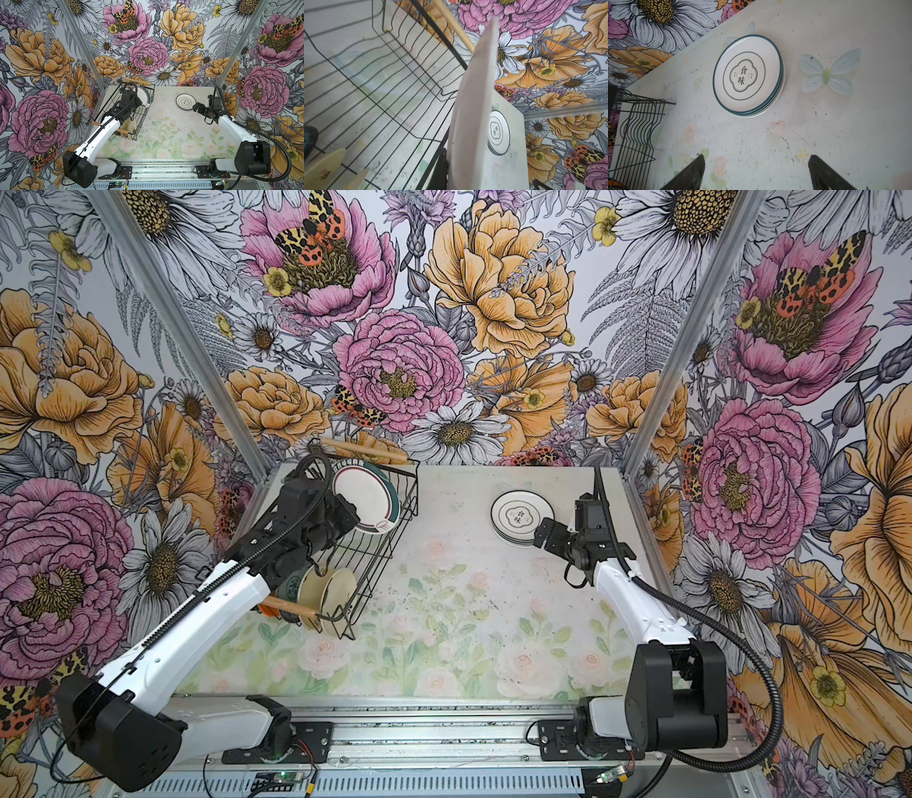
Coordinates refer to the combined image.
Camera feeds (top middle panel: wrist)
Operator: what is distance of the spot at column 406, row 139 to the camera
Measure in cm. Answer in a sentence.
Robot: In camera coordinates, the spot at column 406, row 139 has a depth of 31.0 centimetres.
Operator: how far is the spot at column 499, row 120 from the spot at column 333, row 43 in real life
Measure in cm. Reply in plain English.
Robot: Straight-line distance, the spot at column 333, row 43 to the spot at column 499, row 120: 64.2 centimetres.
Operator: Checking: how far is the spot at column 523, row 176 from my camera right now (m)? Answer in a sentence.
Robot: The spot at column 523, row 176 has a depth from the camera of 0.614 metres.
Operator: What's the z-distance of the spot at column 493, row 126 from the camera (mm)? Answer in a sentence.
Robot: From where the picture was taken, the spot at column 493, row 126 is about 532 millimetres away.
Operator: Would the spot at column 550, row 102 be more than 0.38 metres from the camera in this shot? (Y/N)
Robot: Y
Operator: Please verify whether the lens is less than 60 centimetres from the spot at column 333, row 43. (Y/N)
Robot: Y
